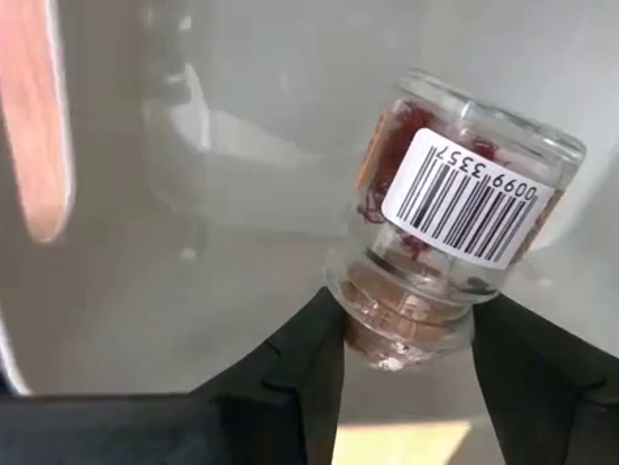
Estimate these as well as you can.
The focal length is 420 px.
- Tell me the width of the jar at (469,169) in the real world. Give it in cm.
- It measures about 3.4 centimeters.
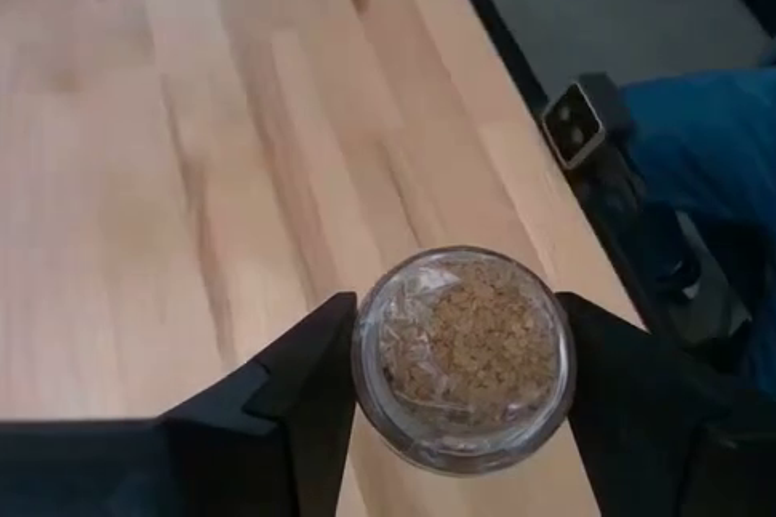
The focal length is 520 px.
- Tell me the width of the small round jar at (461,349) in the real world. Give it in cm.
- It measures about 3.7 centimeters.
